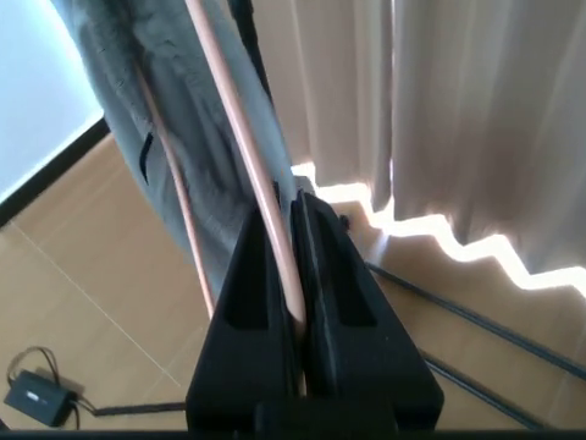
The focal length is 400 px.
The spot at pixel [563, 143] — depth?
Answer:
76.7 cm
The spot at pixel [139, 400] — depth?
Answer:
107.7 cm
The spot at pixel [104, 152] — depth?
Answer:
168.0 cm
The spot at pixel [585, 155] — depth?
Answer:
76.5 cm
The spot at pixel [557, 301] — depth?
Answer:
99.3 cm
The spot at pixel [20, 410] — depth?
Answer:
106.9 cm
